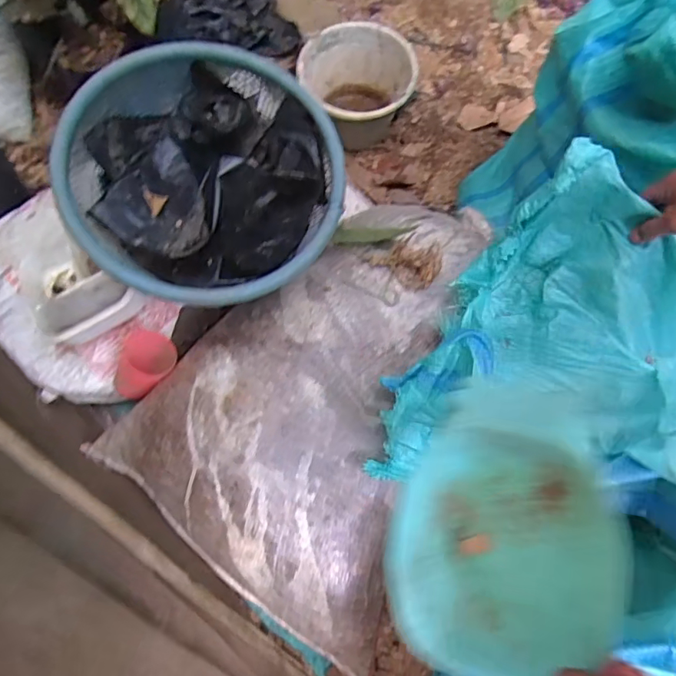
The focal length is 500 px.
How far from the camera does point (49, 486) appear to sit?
0.48m

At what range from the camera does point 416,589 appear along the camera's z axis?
0.42 metres

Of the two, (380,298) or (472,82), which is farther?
(472,82)

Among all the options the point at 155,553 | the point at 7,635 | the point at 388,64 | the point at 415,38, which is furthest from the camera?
the point at 415,38

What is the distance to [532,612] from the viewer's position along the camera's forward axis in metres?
0.39

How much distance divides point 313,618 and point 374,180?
85.0 centimetres

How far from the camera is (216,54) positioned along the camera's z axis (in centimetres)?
69.3

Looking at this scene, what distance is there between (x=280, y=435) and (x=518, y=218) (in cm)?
41.5

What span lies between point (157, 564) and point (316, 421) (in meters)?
0.26

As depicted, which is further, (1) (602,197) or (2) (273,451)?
(2) (273,451)

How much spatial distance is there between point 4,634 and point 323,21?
1.49 metres

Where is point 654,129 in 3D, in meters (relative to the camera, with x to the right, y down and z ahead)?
(0.405, -0.267, 0.642)

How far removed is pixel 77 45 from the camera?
3.177 ft

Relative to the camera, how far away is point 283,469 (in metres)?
0.68

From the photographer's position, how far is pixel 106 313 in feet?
2.41

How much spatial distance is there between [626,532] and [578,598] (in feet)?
0.20

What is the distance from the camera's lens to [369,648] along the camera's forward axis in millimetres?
686

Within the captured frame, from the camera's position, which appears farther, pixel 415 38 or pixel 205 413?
pixel 415 38

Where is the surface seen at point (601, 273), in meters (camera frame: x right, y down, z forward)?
(0.329, -0.081, 0.626)

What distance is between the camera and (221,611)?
624mm

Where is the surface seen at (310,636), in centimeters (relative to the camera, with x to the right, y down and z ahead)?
(-3.7, 40.4, 67.7)

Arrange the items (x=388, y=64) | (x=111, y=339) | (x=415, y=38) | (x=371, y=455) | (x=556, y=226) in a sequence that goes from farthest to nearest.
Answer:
1. (x=415, y=38)
2. (x=388, y=64)
3. (x=111, y=339)
4. (x=371, y=455)
5. (x=556, y=226)

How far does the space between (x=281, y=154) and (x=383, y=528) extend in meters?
0.54
